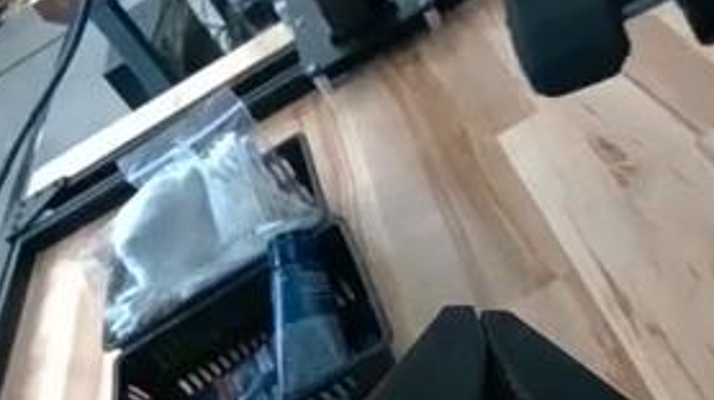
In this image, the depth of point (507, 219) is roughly 0.476 m.
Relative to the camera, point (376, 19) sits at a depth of 0.708 m.
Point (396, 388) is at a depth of 0.079 m.
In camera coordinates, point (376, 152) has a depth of 0.603 m.
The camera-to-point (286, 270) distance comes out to 0.440 m.
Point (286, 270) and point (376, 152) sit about 0.186 m from each other.
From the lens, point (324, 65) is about 0.704 m away.
